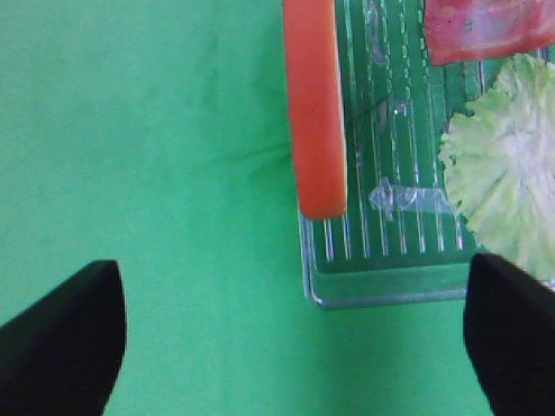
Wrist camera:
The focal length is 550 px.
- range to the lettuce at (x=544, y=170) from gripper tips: 21.4 cm
